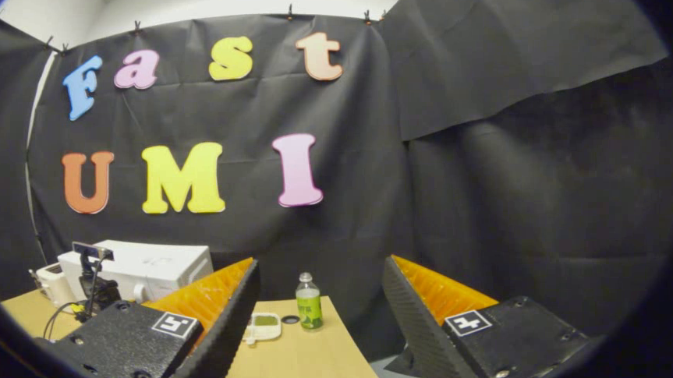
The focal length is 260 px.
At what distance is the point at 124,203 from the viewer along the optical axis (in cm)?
73.1

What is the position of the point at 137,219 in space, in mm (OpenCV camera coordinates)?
(-771, 164, 751)

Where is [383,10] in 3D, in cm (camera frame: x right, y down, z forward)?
(29.4, -108.6, 102.0)

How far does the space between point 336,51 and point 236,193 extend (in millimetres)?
811

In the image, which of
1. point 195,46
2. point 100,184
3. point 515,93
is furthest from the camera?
point 195,46

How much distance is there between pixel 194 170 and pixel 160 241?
35.9cm

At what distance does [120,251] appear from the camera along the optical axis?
535 millimetres

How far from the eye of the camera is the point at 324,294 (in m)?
0.94

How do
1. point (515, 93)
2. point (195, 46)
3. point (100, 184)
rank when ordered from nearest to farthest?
point (515, 93) → point (100, 184) → point (195, 46)

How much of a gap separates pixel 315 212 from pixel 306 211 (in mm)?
33

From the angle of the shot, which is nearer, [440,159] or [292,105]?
[440,159]

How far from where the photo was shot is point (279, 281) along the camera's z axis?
0.89 m

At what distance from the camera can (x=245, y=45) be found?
858 mm

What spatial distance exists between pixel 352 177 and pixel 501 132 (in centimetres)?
57.8

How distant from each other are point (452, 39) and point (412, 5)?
32.3 cm

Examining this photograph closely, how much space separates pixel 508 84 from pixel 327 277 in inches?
37.86

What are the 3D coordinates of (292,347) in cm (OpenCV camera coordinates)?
(-9.6, 46.0, 50.8)

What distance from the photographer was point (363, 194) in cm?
97.4

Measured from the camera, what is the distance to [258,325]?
23.49 inches

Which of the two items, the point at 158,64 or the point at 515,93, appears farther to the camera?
the point at 158,64

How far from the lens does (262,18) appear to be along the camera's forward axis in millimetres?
876

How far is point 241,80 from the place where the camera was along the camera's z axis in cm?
87.3

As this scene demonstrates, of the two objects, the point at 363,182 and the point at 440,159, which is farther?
the point at 363,182
